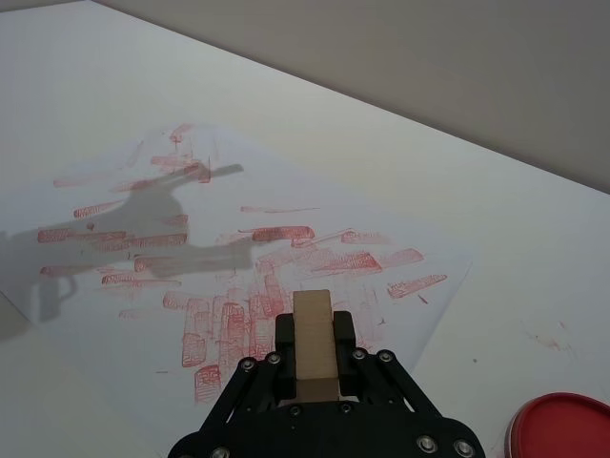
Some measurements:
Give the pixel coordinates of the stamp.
(315,348)
